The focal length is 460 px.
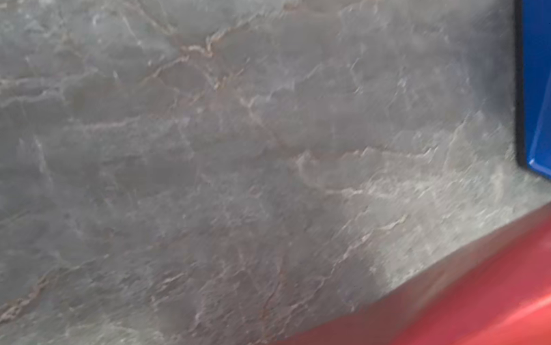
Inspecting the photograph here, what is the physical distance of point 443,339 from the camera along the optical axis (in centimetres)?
8.2

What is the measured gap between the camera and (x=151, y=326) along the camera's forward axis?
0.196m

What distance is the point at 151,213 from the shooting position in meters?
0.210

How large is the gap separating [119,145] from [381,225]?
0.462ft

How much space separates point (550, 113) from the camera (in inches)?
12.29

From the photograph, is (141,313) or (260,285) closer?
(141,313)

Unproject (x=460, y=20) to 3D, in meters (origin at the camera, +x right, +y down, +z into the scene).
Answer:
(0.134, -0.100, 0.337)

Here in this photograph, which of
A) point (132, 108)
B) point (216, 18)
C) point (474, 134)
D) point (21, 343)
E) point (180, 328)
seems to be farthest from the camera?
point (474, 134)

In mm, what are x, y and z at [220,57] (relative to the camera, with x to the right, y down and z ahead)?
(-25, -51, 246)

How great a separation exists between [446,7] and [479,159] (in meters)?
0.103

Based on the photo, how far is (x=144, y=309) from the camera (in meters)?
0.196

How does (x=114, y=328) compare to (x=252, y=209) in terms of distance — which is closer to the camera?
(x=114, y=328)

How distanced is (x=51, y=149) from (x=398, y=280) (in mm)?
180

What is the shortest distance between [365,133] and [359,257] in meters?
0.069

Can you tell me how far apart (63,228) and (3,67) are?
6.3cm

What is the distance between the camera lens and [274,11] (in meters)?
0.267

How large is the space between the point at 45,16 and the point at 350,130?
5.95 inches

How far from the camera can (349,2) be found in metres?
0.294

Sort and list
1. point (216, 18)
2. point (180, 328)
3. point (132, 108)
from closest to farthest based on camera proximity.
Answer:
point (180, 328) < point (132, 108) < point (216, 18)

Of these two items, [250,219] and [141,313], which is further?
[250,219]

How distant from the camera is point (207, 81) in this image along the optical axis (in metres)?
0.239

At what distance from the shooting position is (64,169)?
20.1 centimetres

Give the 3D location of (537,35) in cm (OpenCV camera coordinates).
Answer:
(19.7, -9.4, 34.2)
